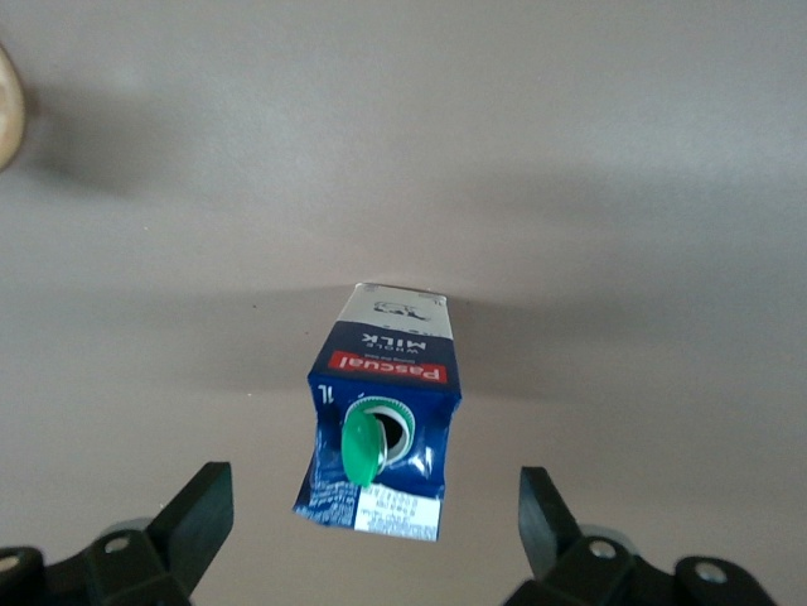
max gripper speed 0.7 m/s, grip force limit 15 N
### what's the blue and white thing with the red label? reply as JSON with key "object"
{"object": "milk carton"}

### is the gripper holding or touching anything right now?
No, the jaws are open and not touching anything.

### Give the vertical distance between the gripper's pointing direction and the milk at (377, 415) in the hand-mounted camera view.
Up 0.9 cm.

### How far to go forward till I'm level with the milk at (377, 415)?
About 5.6 cm.

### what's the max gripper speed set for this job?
The max gripper speed is 0.7 m/s.

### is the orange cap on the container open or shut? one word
Green

